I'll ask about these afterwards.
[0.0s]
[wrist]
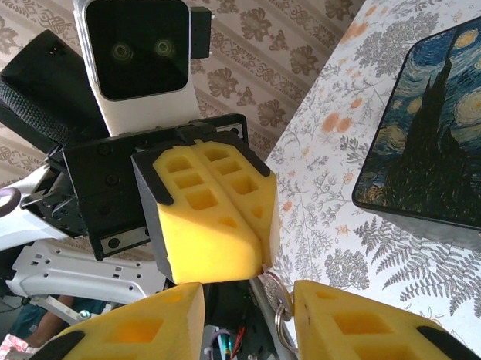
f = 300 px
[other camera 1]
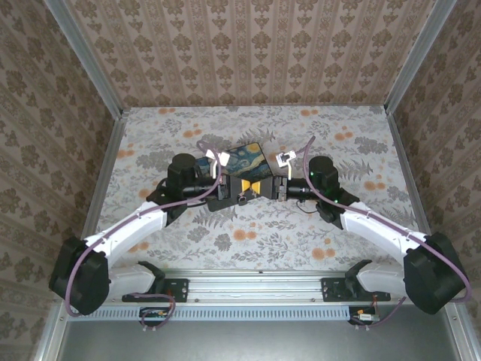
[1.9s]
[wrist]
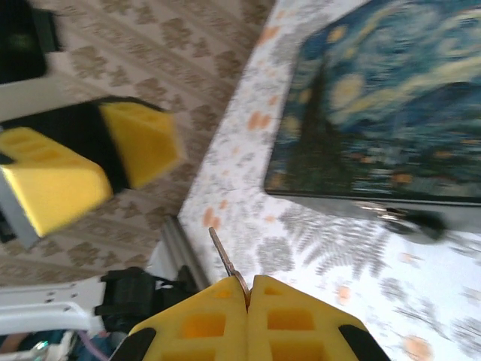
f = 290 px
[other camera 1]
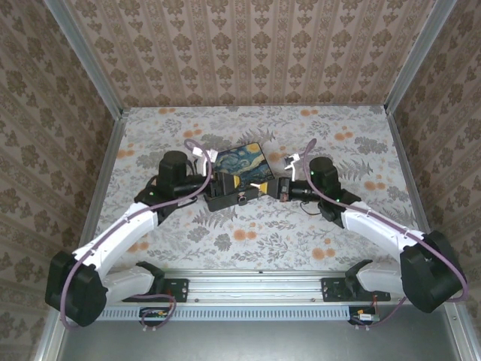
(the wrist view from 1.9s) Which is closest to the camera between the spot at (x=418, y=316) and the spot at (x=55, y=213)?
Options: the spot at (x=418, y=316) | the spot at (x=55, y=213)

the spot at (x=55, y=213)

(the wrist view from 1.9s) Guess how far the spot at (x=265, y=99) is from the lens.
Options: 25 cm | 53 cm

53 cm

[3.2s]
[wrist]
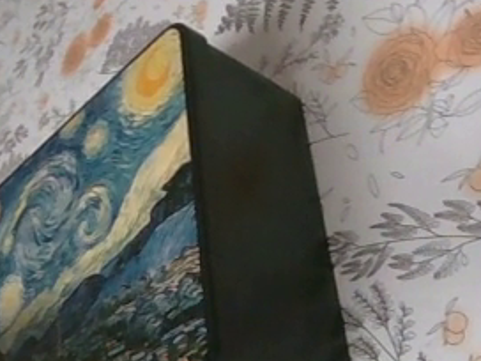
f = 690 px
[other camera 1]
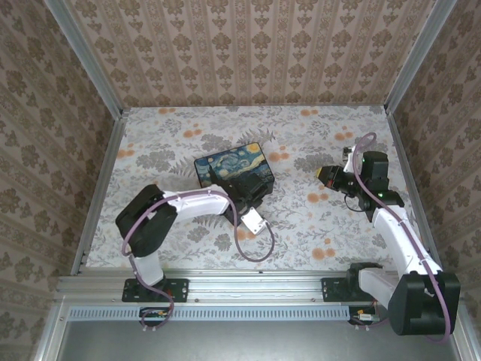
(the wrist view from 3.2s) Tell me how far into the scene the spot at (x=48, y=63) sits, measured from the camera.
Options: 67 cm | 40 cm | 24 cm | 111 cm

67 cm

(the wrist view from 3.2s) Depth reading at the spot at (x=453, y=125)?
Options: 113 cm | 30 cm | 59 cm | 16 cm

30 cm

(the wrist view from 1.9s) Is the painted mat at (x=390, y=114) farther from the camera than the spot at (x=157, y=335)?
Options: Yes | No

Yes

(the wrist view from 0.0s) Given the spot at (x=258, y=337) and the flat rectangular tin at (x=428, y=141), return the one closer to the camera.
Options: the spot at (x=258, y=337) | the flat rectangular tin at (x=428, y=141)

the flat rectangular tin at (x=428, y=141)

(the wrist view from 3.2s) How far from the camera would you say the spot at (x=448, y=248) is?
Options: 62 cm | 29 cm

29 cm

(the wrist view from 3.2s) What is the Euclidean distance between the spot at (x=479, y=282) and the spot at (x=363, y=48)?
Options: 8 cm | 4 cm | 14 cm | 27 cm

14 cm

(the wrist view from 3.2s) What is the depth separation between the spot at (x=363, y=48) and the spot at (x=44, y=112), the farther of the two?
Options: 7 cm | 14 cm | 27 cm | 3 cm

27 cm

